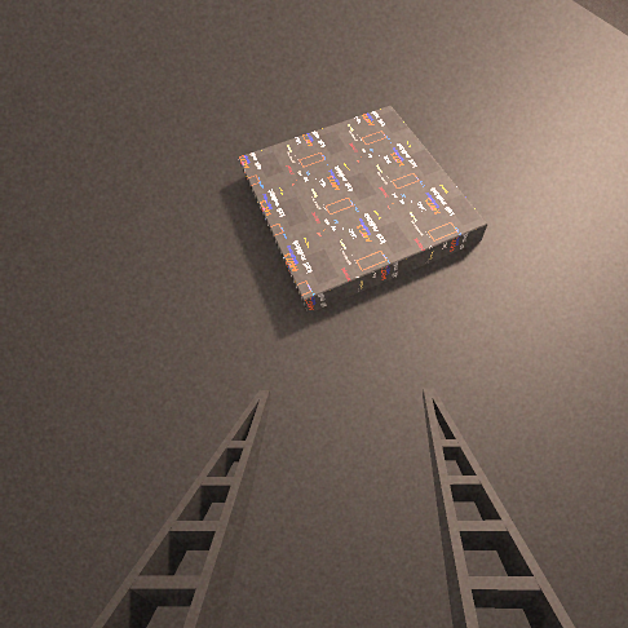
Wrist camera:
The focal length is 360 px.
Which way, and how far, should the hand shift sideways to be centered on the box at <358, 206> in cm? Digits only. Count left as positive.
-0.1
Straight-line distance, gripper fingertips to the point at <306, 282> in cm? Digits only.
16.0
How far forward until the jaws are level with the point at <310, 433> in cm? Digits only.
5.6
Does the point at <310, 433> appear on the right-hand side relative to the gripper?
no
What forward distance along the gripper's axis separates the fingertips from the box at <358, 206> in cm? Digits only.
22.0
